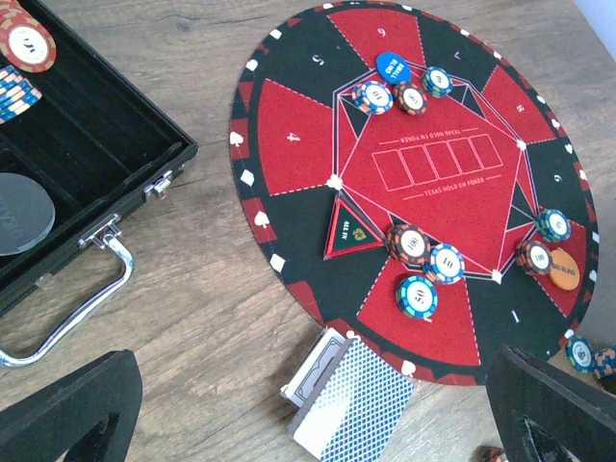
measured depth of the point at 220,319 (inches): 11.9
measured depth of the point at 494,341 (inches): 15.0
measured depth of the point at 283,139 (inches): 14.8
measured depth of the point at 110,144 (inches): 12.1
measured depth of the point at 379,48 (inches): 18.5
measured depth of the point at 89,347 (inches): 10.5
